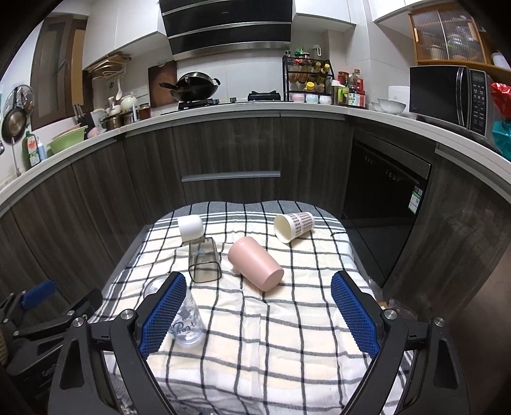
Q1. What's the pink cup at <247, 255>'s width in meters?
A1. Approx. 0.068 m

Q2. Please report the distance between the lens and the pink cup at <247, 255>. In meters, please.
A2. Approx. 0.383 m

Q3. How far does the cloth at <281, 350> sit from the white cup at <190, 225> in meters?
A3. Approx. 0.369 m

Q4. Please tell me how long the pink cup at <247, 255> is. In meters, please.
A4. Approx. 0.120 m

